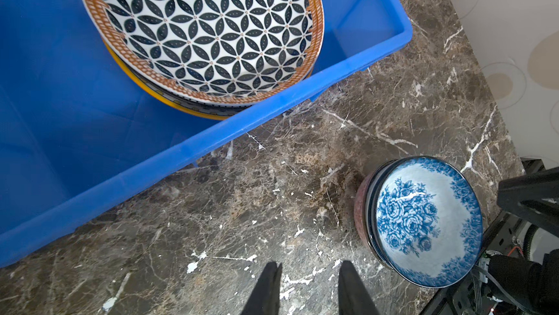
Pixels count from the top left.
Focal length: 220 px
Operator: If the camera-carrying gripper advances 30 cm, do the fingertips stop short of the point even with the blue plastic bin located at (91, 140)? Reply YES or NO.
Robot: NO
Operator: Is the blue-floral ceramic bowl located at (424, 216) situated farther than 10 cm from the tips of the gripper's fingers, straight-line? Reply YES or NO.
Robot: YES
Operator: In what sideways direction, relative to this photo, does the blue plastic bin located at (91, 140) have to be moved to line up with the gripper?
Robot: right
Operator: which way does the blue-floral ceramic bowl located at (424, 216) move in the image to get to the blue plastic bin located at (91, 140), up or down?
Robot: up
